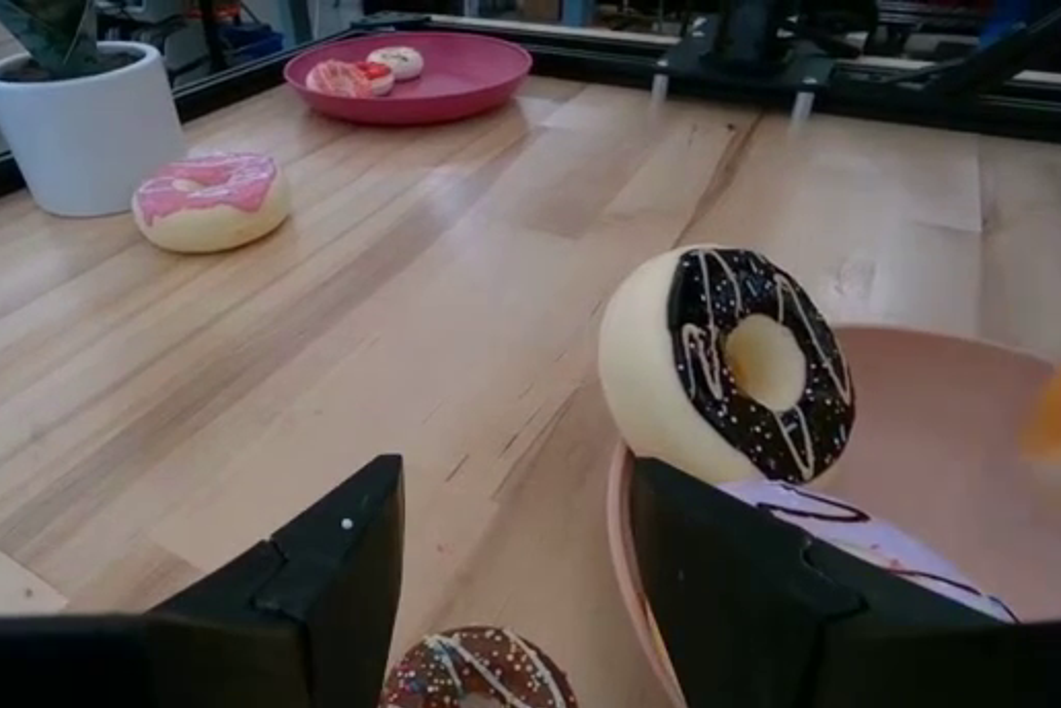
| the pink iced donut at [210, 204] physical width | 79 millimetres |
| camera range to the chocolate donut at [739, 425] | 180 millimetres |
